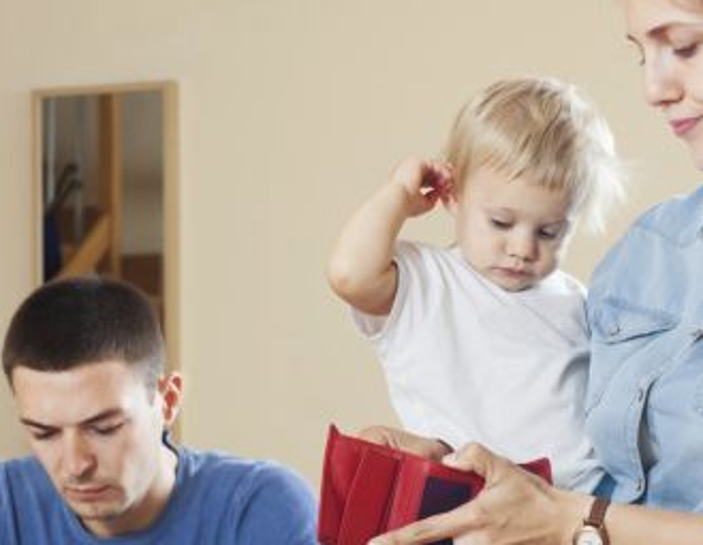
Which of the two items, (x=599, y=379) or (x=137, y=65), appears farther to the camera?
(x=137, y=65)

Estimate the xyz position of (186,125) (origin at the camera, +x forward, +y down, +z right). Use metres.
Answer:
(5.07, -0.40, -0.44)

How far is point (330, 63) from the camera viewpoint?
16.2 feet

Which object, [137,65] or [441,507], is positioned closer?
[441,507]

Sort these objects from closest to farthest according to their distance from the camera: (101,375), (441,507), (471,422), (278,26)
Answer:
(441,507) → (471,422) → (101,375) → (278,26)

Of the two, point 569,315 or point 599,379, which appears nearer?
point 599,379

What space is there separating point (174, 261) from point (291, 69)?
60 centimetres

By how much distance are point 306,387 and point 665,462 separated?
349cm

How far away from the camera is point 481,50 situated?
15.7ft

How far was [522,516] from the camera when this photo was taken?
142 centimetres

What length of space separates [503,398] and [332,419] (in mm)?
3025

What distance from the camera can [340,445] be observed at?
1.57 metres

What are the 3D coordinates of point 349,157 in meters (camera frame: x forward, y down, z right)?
(4.88, -0.30, -0.01)

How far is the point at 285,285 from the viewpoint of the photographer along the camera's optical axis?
4.93m

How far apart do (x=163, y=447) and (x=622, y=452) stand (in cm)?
116

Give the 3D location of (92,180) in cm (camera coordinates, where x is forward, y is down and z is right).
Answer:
(513, -25, -70)

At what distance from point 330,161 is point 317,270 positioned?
0.29 metres

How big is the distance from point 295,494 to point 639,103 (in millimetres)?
2418

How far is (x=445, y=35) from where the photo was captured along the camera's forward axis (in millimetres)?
4819

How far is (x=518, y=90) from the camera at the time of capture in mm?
2082

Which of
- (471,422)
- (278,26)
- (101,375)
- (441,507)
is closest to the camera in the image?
(441,507)

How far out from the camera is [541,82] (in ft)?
6.94

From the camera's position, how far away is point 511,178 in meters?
2.03
